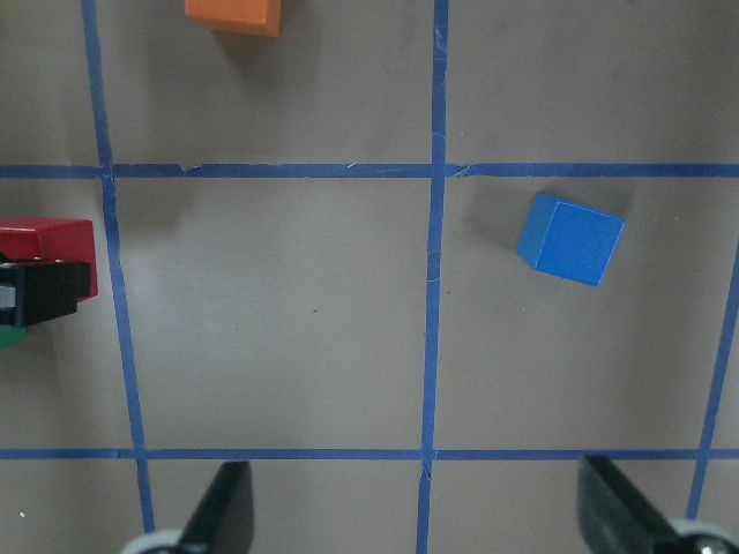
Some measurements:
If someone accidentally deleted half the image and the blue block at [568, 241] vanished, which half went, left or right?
right
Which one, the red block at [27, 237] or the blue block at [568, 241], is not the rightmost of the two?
the red block
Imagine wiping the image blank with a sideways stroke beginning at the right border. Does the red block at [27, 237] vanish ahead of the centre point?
no
